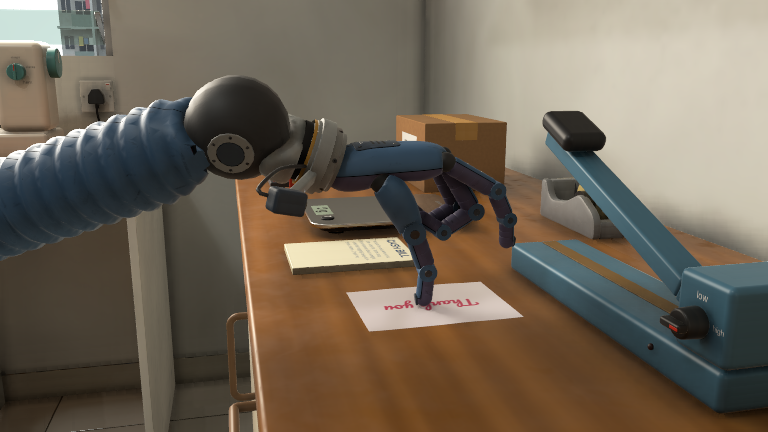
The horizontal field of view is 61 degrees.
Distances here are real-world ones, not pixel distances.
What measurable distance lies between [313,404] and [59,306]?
176.4 centimetres

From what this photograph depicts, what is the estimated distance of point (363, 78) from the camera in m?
2.00

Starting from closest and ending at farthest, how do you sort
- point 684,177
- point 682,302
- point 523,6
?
1. point 682,302
2. point 684,177
3. point 523,6

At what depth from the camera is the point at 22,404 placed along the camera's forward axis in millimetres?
1939

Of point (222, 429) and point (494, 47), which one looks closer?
point (494, 47)

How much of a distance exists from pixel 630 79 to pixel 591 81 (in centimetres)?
11.2

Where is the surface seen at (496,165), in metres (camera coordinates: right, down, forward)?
(0.199, -0.089, 1.164)

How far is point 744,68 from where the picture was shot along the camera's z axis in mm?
783

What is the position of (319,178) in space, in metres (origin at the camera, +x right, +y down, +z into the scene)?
(-0.054, -0.031, 0.547)

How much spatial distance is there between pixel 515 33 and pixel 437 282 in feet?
2.88

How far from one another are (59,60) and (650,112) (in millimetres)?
1347

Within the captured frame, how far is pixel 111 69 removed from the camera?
182.9 cm

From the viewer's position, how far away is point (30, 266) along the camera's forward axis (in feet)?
6.21

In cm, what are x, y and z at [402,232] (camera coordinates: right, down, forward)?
(1.6, 1.4, 57.6)

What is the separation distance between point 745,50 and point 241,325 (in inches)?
65.24

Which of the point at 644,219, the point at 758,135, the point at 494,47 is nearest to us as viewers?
the point at 644,219

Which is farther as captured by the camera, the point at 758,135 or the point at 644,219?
the point at 758,135

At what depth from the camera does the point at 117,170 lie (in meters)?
0.53

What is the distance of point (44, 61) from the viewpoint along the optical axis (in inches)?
60.49

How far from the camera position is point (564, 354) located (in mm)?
506

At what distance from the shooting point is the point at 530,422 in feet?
1.34

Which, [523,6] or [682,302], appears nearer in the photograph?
[682,302]

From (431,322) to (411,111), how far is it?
1.54 metres
